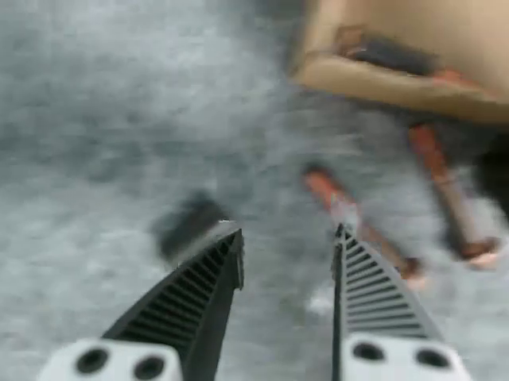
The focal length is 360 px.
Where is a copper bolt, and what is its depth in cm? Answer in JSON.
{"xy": [478, 252], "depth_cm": 17.0}
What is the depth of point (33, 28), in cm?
15.6
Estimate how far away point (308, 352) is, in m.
0.17
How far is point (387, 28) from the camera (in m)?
0.16
